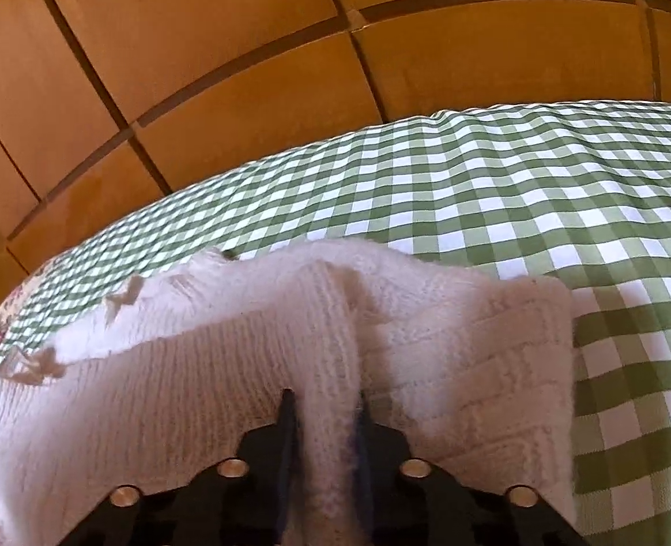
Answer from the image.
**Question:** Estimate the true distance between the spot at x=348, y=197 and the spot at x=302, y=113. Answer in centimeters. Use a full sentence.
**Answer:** distance from the spot at x=348, y=197 to the spot at x=302, y=113 is roughly 23.8 cm

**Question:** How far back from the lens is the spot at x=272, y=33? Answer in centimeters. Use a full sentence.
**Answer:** The distance between the camera and the spot at x=272, y=33 comes out to 36.3 cm.

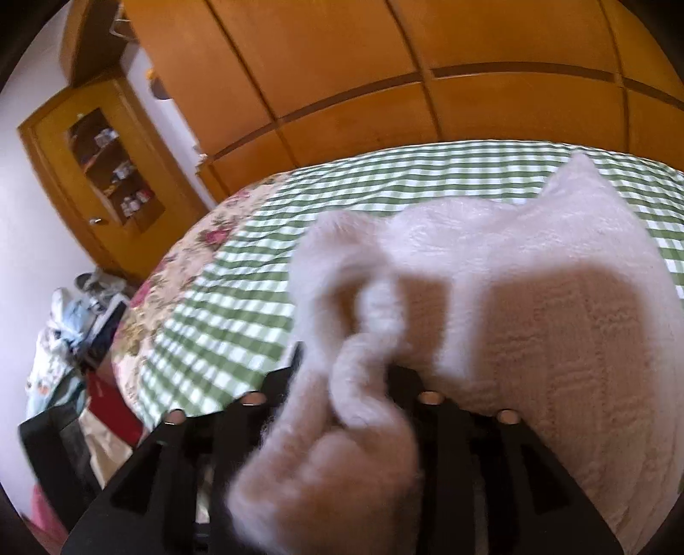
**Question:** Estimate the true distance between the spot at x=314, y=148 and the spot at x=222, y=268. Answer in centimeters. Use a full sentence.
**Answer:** distance from the spot at x=314, y=148 to the spot at x=222, y=268 is roughly 37.5 cm

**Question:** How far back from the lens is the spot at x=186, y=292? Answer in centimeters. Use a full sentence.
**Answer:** The distance between the camera and the spot at x=186, y=292 comes out to 36.6 cm.

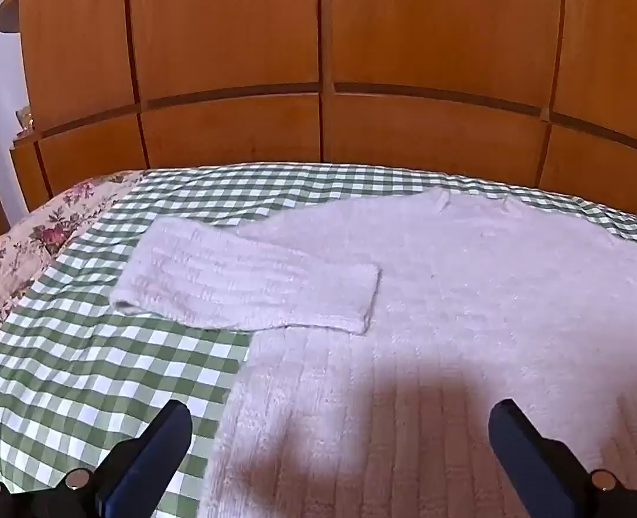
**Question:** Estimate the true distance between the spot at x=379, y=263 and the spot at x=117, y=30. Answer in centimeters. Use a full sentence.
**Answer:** distance from the spot at x=379, y=263 to the spot at x=117, y=30 is roughly 68.6 cm

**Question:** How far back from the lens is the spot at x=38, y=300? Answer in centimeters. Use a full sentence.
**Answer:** The distance between the camera and the spot at x=38, y=300 comes out to 32.9 cm.

